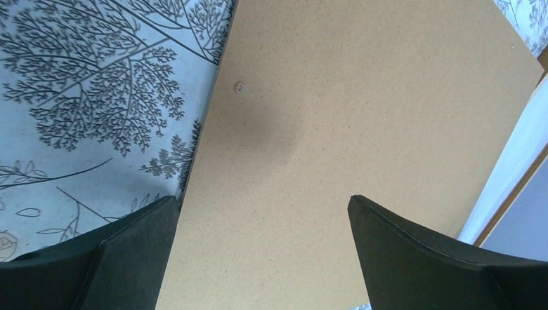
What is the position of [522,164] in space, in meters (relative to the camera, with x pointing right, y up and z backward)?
(0.486, -0.019, -0.594)

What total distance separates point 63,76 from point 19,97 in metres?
0.015

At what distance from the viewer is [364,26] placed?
0.571 ft

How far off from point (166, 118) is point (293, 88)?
69mm

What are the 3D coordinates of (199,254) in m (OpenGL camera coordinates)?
(-0.043, -0.057, -0.173)

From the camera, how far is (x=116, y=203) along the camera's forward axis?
13.2 centimetres

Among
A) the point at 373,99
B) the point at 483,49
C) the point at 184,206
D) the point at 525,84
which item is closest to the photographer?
the point at 184,206

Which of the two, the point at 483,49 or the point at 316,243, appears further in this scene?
the point at 483,49

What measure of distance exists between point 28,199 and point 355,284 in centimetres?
29.9

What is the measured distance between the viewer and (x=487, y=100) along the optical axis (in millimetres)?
325

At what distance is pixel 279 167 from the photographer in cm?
18.0

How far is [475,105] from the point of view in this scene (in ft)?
1.021

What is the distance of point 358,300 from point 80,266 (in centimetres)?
34.6

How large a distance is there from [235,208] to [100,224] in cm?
7.0

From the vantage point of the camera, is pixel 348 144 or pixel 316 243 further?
pixel 316 243

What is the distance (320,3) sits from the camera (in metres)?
0.155

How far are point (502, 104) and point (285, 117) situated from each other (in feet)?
1.081

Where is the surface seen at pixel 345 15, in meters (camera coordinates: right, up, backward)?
(0.038, 0.075, -0.164)

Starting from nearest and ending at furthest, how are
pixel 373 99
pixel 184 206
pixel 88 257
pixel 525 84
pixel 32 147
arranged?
pixel 88 257 < pixel 32 147 < pixel 184 206 < pixel 373 99 < pixel 525 84

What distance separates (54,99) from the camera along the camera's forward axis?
0.342ft

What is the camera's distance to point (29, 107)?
0.101 metres

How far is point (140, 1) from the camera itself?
10.8cm

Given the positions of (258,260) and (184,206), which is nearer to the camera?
(184,206)
